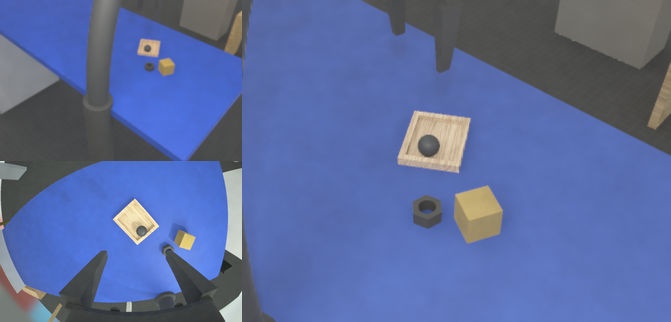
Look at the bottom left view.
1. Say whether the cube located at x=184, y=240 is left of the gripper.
no
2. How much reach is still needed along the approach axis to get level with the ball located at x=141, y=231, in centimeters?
~11.6 centimeters
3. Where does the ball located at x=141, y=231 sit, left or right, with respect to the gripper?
right
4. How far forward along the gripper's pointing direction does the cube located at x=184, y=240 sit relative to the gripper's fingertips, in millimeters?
~104 millimeters
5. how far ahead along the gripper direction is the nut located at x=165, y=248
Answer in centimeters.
~12.7 centimeters
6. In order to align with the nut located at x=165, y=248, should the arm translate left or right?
right
